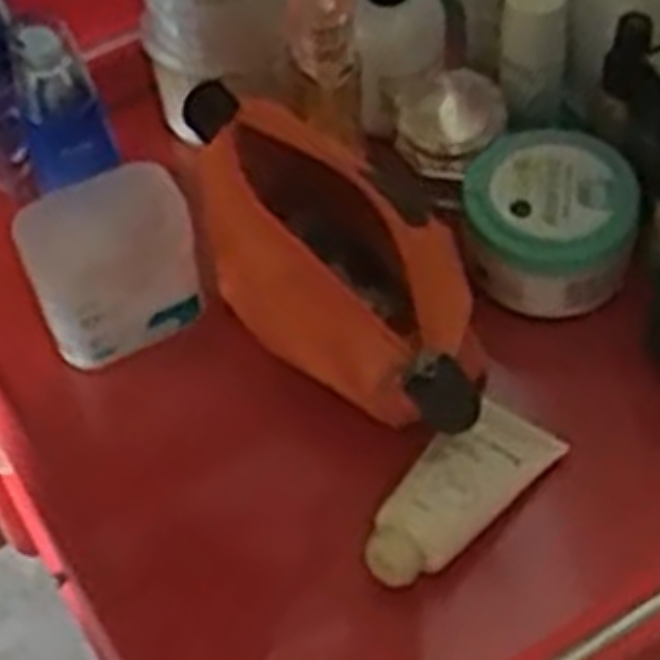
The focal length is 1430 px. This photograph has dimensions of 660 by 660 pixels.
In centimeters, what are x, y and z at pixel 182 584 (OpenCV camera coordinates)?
(-15.9, 27.4, 156.0)

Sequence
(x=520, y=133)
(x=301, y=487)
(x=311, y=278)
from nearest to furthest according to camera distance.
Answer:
(x=311, y=278), (x=520, y=133), (x=301, y=487)

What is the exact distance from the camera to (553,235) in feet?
2.479

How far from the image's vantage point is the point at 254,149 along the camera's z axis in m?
0.744

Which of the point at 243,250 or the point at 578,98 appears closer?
the point at 243,250

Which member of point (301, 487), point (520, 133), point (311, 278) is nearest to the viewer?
point (311, 278)

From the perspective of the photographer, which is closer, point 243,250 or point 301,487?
point 243,250

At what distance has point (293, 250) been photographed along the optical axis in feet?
2.316

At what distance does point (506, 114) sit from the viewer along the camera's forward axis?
0.801 meters

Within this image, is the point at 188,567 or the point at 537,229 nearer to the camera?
the point at 537,229

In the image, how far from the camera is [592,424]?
84.0 centimetres

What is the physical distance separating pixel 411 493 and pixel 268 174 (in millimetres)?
183

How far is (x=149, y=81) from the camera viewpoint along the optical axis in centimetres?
85.8

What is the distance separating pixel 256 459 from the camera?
1.492 meters

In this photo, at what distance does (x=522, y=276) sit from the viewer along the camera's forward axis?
0.763 meters

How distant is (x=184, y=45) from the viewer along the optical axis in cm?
82.3

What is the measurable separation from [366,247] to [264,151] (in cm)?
7.4

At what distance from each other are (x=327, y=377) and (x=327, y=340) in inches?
1.00

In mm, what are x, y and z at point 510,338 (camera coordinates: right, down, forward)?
(102, 5, 813)

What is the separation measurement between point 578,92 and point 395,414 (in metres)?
0.235

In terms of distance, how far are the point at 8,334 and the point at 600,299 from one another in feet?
1.145

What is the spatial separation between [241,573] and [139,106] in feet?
2.517

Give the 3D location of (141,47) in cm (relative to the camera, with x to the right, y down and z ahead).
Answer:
(-11.1, -16.7, 83.8)
